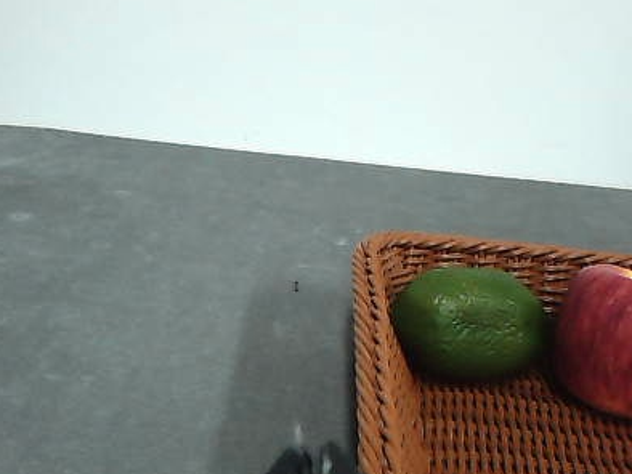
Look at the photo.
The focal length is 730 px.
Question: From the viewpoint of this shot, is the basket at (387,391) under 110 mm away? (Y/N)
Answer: N

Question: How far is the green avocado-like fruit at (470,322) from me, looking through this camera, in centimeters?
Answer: about 34.9 cm

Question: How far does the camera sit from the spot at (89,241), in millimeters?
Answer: about 513 mm

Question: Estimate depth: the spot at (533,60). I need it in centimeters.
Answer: about 70.2 cm

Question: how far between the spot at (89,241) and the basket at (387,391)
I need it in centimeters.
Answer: about 31.1 cm

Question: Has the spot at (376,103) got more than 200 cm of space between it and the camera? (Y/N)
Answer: N

